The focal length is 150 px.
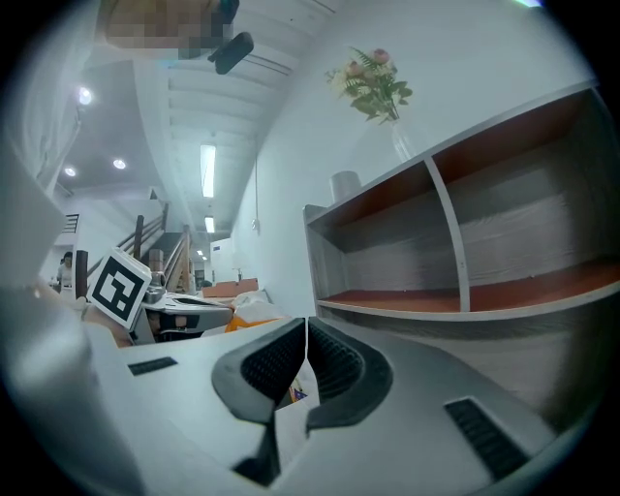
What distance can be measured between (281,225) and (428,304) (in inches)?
32.36

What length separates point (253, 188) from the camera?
1.51 metres

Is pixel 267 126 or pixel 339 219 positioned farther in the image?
pixel 267 126

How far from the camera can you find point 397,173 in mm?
187

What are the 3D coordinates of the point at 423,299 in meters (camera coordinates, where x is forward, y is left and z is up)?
(0.206, -0.199, -0.091)

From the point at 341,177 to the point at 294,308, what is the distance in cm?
69.2

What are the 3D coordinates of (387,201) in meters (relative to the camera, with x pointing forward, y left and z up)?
(0.288, -0.170, 0.098)

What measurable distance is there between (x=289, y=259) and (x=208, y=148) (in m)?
1.66

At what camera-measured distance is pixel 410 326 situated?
10.80 inches

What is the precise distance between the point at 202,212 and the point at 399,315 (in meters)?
4.03

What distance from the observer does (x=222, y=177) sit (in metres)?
2.17

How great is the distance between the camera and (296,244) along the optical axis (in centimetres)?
73.1

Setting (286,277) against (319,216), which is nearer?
(319,216)

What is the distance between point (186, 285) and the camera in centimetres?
263.0

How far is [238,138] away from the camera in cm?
154.0

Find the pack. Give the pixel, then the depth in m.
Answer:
[247,312], 0.191 m

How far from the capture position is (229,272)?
3170 millimetres

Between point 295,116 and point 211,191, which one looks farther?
point 211,191
